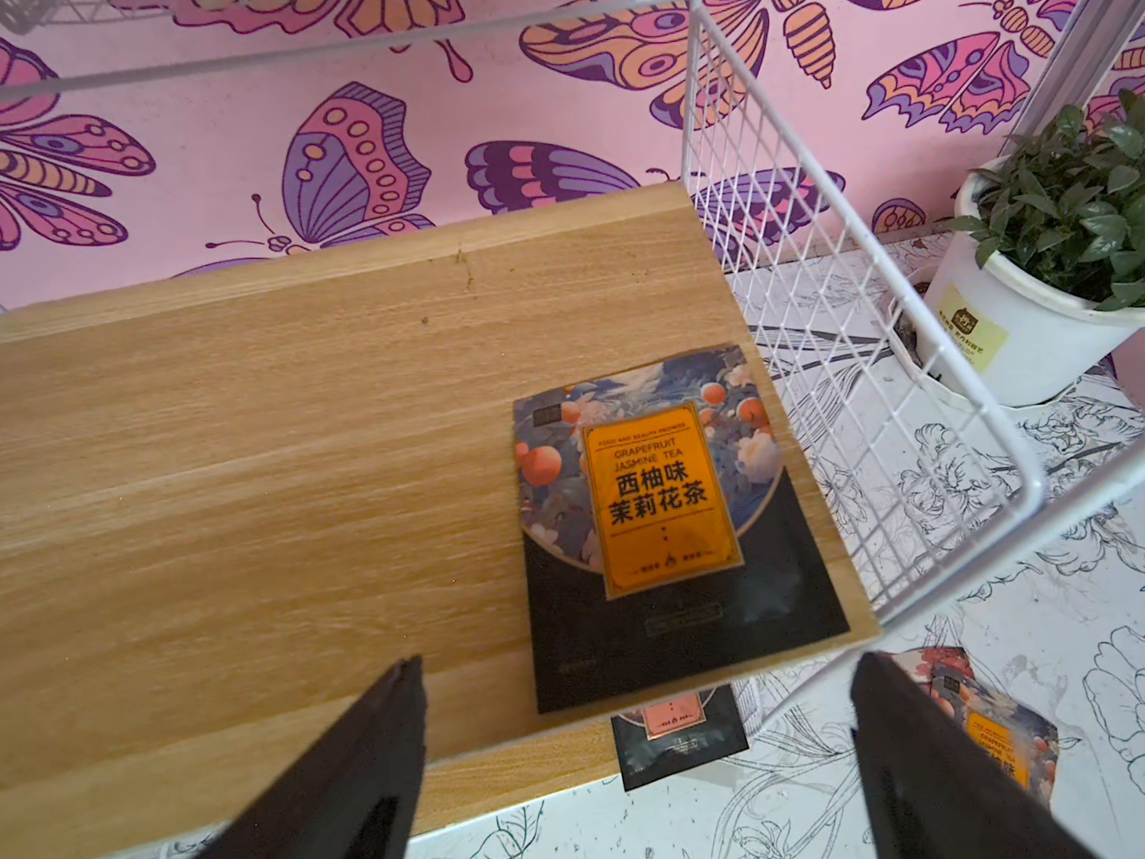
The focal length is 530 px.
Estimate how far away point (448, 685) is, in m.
0.13
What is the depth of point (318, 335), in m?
0.20
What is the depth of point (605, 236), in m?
0.22
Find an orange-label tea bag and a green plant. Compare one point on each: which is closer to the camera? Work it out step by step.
Orange-label tea bag: at (655, 489), depth ≈ 15.6 cm
Green plant: at (1120, 211), depth ≈ 33.5 cm
Compare the depths: 15.6 < 33.5
Answer: orange-label tea bag
